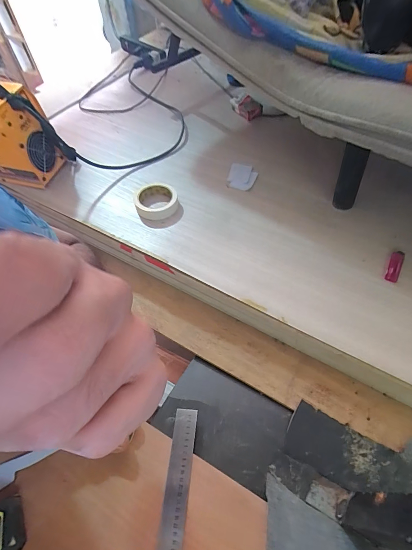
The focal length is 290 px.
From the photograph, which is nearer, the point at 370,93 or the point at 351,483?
the point at 351,483

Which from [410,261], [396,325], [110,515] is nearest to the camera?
[110,515]

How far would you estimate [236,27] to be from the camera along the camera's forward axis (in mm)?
608

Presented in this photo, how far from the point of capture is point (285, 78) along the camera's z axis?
0.601 metres

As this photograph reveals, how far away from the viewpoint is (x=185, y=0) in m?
0.667

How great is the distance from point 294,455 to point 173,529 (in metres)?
0.223

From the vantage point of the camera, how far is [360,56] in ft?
1.792

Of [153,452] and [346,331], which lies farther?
[346,331]

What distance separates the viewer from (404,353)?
46.6cm

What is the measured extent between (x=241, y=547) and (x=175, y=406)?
0.777 feet

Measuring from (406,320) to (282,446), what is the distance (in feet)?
1.047

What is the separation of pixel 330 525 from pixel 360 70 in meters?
0.747

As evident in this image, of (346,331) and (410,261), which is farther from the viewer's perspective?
(410,261)

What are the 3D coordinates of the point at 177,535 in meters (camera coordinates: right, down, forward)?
(-0.043, 0.388, 0.380)

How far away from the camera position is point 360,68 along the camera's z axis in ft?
1.790

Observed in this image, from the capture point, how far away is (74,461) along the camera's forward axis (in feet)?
1.483

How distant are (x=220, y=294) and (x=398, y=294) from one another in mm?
344

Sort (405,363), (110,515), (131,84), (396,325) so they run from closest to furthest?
(110,515) < (405,363) < (396,325) < (131,84)

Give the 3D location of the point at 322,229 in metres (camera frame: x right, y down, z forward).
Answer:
(0.262, -0.092, 0.660)

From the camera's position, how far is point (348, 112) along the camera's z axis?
1.712 ft

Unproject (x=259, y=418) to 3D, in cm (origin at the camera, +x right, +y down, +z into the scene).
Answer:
(9.9, 26.7, 49.3)

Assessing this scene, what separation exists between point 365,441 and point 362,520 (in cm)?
13.9

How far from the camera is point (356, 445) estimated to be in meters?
0.448
